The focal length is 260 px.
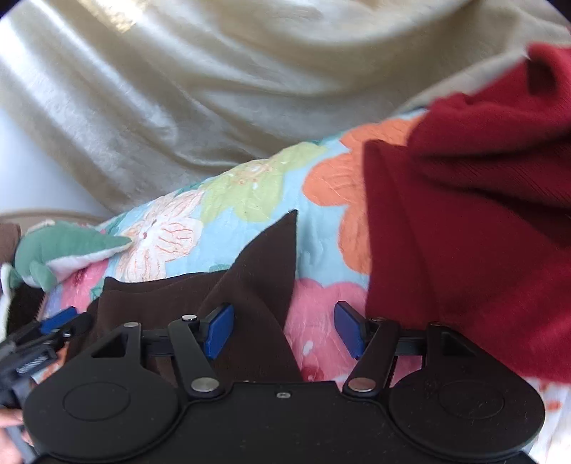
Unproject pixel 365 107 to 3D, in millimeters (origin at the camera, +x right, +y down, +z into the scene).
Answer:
(125, -211, 348)

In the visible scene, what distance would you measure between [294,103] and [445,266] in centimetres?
37.2

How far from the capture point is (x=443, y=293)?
0.103 m

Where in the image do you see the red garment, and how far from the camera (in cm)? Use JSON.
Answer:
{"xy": [482, 214], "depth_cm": 9.1}

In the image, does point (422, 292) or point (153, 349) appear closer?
point (153, 349)

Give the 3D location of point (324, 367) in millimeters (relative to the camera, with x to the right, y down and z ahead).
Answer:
(23, 67, 138)

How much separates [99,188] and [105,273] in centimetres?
48.6

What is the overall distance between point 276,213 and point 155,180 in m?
0.534

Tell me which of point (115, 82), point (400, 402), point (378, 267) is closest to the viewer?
point (400, 402)

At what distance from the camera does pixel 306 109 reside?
389 mm

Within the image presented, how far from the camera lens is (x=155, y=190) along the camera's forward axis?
2.084ft

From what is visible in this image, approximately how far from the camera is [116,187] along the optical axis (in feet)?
2.003

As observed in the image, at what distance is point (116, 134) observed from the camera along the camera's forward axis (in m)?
0.503

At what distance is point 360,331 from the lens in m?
0.095

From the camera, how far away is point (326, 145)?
22.6 centimetres

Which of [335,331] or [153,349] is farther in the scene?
[335,331]

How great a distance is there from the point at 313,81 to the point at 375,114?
0.349 ft

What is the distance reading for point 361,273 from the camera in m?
0.157
